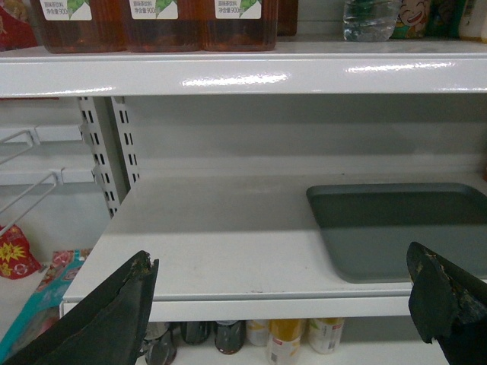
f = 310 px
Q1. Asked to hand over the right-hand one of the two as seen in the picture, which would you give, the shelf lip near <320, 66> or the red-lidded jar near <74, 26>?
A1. the shelf lip

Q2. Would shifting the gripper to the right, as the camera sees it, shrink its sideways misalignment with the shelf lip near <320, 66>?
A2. yes

